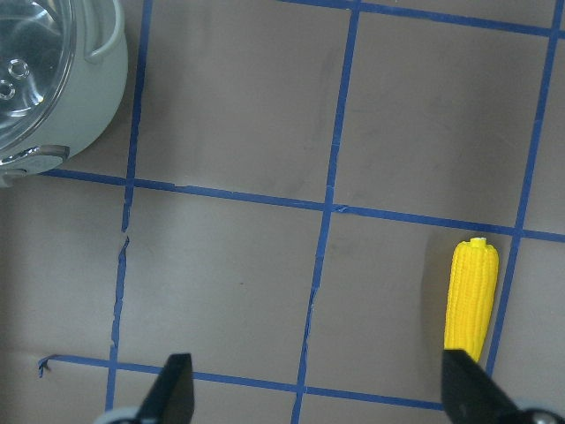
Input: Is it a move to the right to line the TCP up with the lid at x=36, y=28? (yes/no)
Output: no
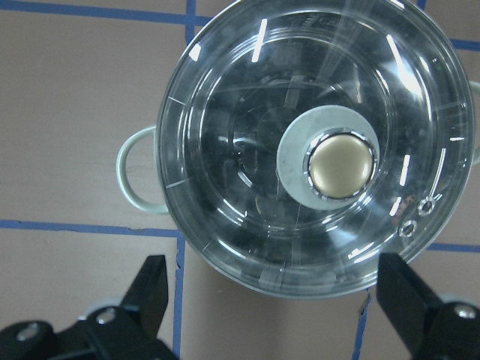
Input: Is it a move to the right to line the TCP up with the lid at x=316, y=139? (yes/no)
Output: yes
